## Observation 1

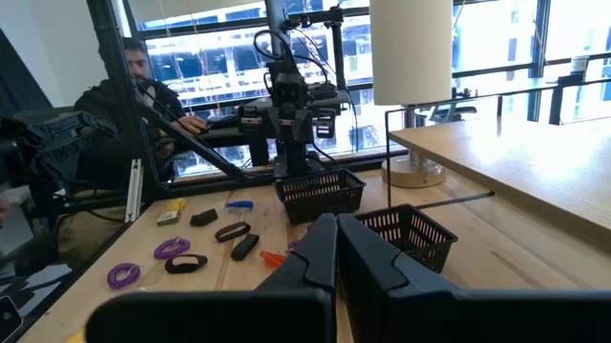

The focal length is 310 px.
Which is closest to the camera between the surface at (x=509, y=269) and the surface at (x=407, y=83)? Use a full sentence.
Looking at the surface at (x=509, y=269) and the surface at (x=407, y=83), the camera sits closer to the surface at (x=509, y=269).
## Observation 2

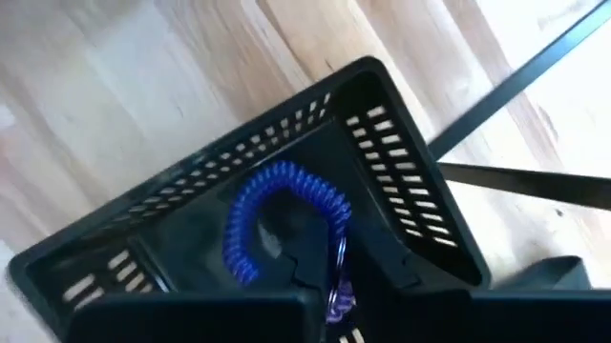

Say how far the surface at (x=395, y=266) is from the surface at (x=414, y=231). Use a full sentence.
The distance from the surface at (x=395, y=266) to the surface at (x=414, y=231) is 0.103 m.
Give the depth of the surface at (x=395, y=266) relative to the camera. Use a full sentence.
The range from the camera to the surface at (x=395, y=266) is 0.068 m.
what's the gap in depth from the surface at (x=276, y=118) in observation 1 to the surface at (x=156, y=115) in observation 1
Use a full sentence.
The surface at (x=156, y=115) in observation 1 sits deeper in the scene than the surface at (x=276, y=118) in observation 1, by 0.140 m.
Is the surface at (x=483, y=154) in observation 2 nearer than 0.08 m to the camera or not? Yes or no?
No
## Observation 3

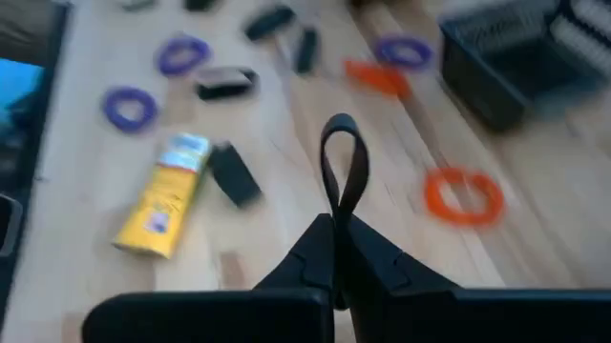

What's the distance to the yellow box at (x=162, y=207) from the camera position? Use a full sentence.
The camera is separated from the yellow box at (x=162, y=207) by 0.213 m.
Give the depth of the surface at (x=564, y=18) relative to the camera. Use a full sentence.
From the lens, the surface at (x=564, y=18) is about 0.294 m away.
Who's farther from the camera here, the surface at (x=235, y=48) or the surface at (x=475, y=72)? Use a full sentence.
Comparing the surface at (x=475, y=72) and the surface at (x=235, y=48), the more distant object is the surface at (x=235, y=48).
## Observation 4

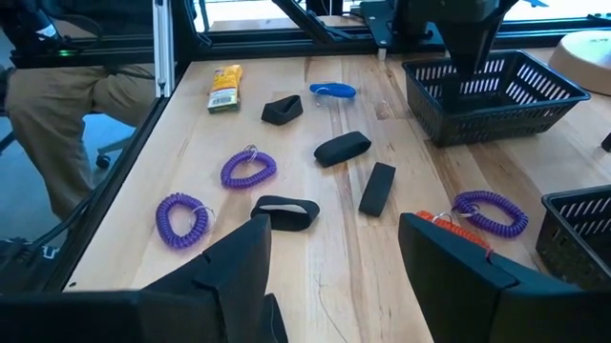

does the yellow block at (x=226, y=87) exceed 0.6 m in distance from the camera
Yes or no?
No
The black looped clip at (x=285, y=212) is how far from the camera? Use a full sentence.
The depth of the black looped clip at (x=285, y=212) is 0.260 m.
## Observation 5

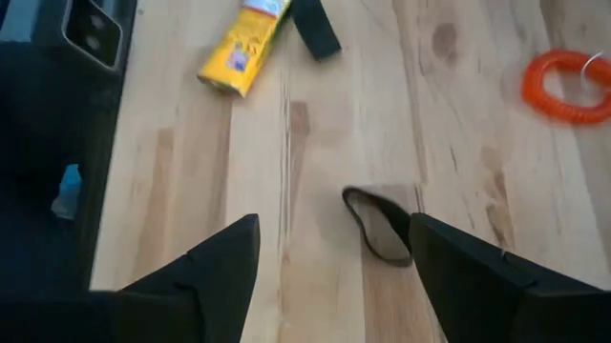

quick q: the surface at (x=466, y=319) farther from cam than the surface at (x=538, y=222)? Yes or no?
No
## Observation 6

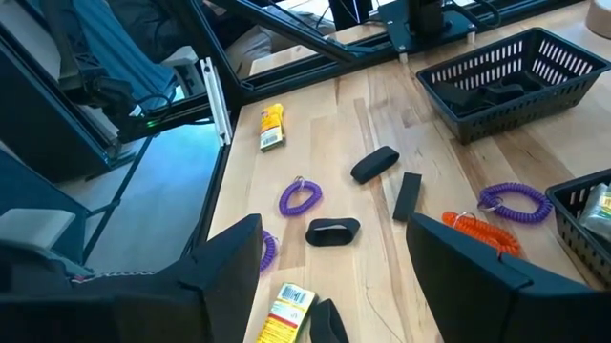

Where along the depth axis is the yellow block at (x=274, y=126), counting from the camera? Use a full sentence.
The yellow block at (x=274, y=126) has a depth from the camera of 0.486 m.
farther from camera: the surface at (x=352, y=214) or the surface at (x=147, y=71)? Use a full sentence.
Measured from the camera, the farther of the surface at (x=352, y=214) and the surface at (x=147, y=71) is the surface at (x=147, y=71).
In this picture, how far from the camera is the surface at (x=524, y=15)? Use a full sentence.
Relative to the camera, the surface at (x=524, y=15) sits at a depth of 0.482 m.
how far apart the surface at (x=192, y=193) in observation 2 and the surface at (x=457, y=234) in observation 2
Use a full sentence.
Taking depth into account, the surface at (x=192, y=193) in observation 2 and the surface at (x=457, y=234) in observation 2 are 0.123 m apart.
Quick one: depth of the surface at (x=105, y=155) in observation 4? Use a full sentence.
The distance from the camera to the surface at (x=105, y=155) in observation 4 comes out to 1.539 m.
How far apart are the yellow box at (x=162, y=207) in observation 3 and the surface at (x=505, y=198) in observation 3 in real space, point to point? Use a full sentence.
The surface at (x=505, y=198) in observation 3 lies at a distance from the yellow box at (x=162, y=207) in observation 3 of about 0.248 m.
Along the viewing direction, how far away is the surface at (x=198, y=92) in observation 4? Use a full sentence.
The distance from the camera to the surface at (x=198, y=92) in observation 4 is 0.428 m.
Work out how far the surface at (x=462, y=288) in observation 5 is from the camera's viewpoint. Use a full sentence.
The estimated depth of the surface at (x=462, y=288) in observation 5 from the camera is 0.076 m.
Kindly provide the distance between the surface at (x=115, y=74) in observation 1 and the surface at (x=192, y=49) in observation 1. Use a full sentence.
The distance separating the surface at (x=115, y=74) in observation 1 and the surface at (x=192, y=49) in observation 1 is roughly 0.933 m.
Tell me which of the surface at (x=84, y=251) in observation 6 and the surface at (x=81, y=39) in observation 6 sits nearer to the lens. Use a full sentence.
Looking at the surface at (x=84, y=251) in observation 6 and the surface at (x=81, y=39) in observation 6, what sits nearer the lens is the surface at (x=81, y=39) in observation 6.
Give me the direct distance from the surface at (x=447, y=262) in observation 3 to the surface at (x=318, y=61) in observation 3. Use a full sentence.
From the surface at (x=447, y=262) in observation 3 to the surface at (x=318, y=61) in observation 3 it is 0.218 m.
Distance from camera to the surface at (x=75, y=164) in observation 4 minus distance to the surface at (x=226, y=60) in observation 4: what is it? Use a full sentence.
The difference in camera distance, the surface at (x=75, y=164) in observation 4 minus the surface at (x=226, y=60) in observation 4, is 0.576 m.
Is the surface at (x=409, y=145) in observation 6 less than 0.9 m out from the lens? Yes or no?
Yes
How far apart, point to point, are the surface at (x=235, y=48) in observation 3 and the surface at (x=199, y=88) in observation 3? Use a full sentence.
The distance of the surface at (x=235, y=48) in observation 3 from the surface at (x=199, y=88) in observation 3 is about 0.070 m.
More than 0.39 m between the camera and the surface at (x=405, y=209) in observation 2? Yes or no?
No
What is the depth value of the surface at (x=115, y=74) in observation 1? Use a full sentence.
From where the picture was taken, the surface at (x=115, y=74) in observation 1 is about 0.659 m away.
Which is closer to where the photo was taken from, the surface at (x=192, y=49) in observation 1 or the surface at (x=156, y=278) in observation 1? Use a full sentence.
Between the surface at (x=192, y=49) in observation 1 and the surface at (x=156, y=278) in observation 1, the lens is nearest to the surface at (x=156, y=278) in observation 1.
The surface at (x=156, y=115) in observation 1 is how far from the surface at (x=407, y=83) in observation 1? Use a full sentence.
The vector from the surface at (x=407, y=83) in observation 1 to the surface at (x=156, y=115) in observation 1 has a length of 0.560 m.
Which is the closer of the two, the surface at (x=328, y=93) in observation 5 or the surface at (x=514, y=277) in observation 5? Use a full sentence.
Measured from the camera, the closer of the surface at (x=328, y=93) in observation 5 and the surface at (x=514, y=277) in observation 5 is the surface at (x=514, y=277) in observation 5.
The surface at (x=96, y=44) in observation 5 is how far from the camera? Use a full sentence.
The surface at (x=96, y=44) in observation 5 appears at a camera distance of 0.223 m.
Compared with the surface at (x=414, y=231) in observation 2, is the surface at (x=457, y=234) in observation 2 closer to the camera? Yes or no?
Yes
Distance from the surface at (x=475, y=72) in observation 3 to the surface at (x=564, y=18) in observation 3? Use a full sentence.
In the real scene, the surface at (x=564, y=18) in observation 3 and the surface at (x=475, y=72) in observation 3 are separated by 0.146 m, point to point.
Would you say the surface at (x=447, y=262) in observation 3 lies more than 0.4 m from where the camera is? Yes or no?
No
